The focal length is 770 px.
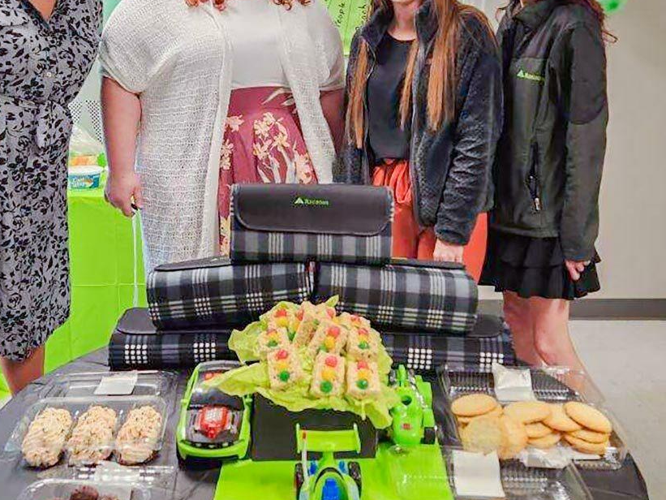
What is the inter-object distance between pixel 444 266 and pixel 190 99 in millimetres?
835

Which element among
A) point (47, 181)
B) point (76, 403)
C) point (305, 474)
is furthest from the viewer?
point (47, 181)

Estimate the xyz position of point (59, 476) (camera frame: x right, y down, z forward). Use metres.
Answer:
(-0.37, 0.31, 1.05)

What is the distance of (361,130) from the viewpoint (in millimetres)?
2012

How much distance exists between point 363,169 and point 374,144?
0.24 feet

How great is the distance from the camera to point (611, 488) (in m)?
1.09

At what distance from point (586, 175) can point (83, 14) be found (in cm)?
135

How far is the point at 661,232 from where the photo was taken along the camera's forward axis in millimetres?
3683

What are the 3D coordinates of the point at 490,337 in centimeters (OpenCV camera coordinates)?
(28, 15, 141)

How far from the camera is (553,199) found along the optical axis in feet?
6.85

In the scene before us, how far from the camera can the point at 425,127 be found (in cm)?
192

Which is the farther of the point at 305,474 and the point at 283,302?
the point at 283,302

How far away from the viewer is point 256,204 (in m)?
1.37

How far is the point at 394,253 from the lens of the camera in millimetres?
2086

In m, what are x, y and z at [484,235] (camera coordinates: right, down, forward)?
(0.40, -0.04, 2.07)

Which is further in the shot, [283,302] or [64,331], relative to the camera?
[64,331]

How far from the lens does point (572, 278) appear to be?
2160 mm

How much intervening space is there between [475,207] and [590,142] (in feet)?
1.14

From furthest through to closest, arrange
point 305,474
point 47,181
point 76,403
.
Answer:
point 47,181 > point 76,403 > point 305,474

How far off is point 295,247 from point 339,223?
0.09 metres

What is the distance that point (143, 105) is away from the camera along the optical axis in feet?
6.49

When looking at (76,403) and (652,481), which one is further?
(652,481)

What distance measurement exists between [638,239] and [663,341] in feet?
1.58
